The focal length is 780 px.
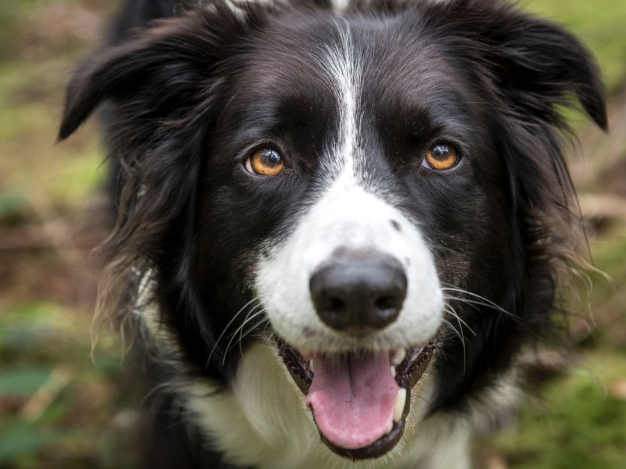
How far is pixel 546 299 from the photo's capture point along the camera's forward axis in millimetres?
2821

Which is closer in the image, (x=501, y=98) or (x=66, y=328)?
(x=501, y=98)

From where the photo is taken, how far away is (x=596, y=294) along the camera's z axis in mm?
3876

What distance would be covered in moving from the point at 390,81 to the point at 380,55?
135 mm

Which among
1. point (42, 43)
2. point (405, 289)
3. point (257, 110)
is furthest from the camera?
point (42, 43)

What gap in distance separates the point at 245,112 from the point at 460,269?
83 centimetres

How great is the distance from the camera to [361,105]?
2.35m

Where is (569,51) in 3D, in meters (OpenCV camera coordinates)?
(0.86, -0.62, 2.59)

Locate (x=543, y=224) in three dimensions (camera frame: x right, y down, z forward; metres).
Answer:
(0.81, -0.04, 2.72)

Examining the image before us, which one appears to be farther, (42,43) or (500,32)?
(42,43)

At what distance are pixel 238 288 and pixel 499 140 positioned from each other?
1.00 metres

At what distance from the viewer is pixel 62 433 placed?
10.8 feet

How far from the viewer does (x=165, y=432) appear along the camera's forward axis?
10.1ft

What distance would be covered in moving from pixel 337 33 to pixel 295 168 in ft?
1.73

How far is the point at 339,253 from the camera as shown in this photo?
6.39 ft

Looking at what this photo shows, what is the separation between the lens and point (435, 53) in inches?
101

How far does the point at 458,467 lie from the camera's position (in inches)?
118

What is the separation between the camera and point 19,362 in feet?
13.6

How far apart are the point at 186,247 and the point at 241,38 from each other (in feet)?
2.42

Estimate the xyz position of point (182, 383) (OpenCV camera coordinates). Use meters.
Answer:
(-0.48, 0.55, 2.87)

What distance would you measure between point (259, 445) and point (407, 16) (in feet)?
5.31

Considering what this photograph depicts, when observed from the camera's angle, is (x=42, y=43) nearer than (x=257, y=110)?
No

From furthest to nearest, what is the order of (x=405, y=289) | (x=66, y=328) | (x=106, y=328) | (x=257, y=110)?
(x=66, y=328) > (x=106, y=328) > (x=257, y=110) > (x=405, y=289)
